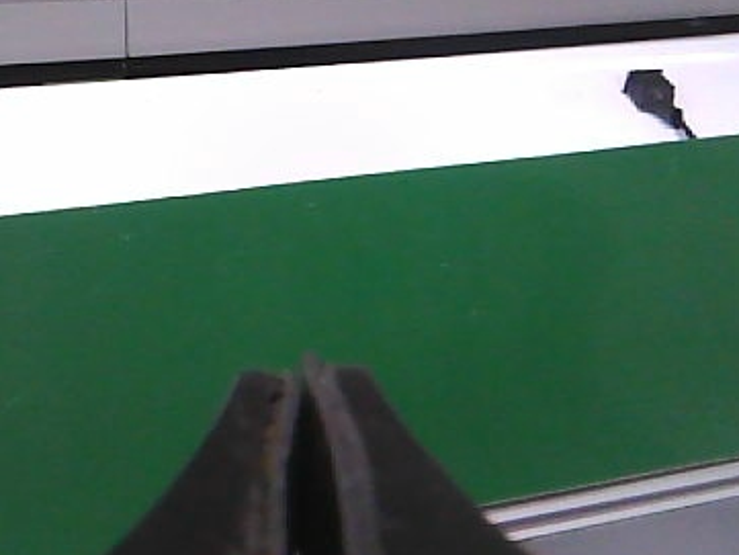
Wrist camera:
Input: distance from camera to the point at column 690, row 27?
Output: about 0.661 meters
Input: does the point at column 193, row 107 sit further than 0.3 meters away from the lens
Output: yep
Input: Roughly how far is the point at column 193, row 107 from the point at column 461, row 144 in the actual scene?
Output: about 0.147 meters
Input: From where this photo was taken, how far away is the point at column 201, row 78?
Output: about 0.561 meters
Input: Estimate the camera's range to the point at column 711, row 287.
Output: about 0.392 meters
